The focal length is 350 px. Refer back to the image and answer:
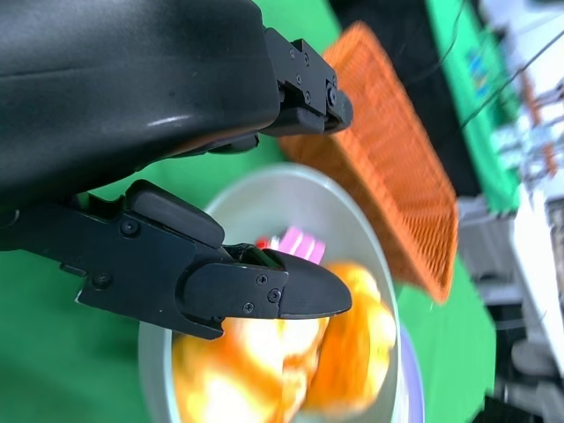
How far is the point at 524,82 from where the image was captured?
3.186ft

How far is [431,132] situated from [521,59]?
1.028 metres

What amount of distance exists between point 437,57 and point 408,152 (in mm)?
456

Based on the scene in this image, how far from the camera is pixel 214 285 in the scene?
8.3cm

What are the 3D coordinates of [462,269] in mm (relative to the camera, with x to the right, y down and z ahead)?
(356, 116, 698)

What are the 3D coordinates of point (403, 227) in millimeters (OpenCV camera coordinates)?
(113, 15, 338)

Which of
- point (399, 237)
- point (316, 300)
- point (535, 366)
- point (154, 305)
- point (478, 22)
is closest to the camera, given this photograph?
point (154, 305)

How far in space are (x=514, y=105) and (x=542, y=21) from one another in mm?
781

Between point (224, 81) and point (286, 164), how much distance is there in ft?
1.035

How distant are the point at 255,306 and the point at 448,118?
0.887 meters

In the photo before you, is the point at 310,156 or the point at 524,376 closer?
the point at 310,156

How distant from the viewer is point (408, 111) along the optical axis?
0.440 meters

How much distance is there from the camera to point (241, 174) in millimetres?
320

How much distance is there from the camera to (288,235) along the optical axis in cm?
26.0

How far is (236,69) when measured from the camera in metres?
0.064

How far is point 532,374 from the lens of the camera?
150.2 centimetres

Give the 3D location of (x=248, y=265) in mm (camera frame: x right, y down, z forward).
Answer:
(-10, 14, 89)

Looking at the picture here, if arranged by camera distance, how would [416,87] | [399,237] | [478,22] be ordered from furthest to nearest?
[478,22]
[416,87]
[399,237]

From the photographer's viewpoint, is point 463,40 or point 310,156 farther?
point 463,40

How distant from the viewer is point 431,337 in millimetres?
523

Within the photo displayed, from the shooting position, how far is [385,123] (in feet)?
1.473

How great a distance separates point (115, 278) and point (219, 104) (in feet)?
0.136

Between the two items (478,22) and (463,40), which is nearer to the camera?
(463,40)
